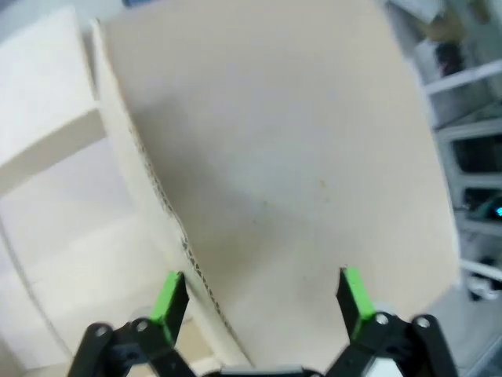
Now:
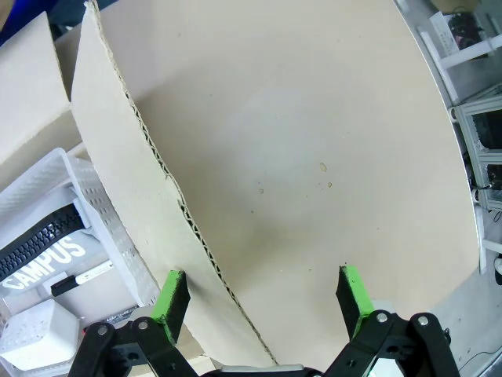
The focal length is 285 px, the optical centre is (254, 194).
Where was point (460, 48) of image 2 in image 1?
[444, 75]
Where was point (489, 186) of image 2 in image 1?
[465, 208]
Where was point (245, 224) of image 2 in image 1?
[250, 232]
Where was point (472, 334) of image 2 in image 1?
hidden
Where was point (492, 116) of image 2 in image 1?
[469, 142]
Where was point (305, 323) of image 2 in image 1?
[299, 328]
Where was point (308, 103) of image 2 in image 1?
[312, 123]
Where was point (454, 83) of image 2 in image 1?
[435, 109]
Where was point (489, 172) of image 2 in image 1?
[466, 194]
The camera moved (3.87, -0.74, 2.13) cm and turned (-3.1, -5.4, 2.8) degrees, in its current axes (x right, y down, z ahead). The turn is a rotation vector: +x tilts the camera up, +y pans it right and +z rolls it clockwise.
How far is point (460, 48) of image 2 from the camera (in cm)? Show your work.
Same point in image 1: (444, 75)
Lens distortion: too large to triangulate
Depth ~ 108.9 cm
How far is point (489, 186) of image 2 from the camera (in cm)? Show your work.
Same point in image 1: (465, 208)
Lens distortion: too large to triangulate
Depth ~ 107.8 cm
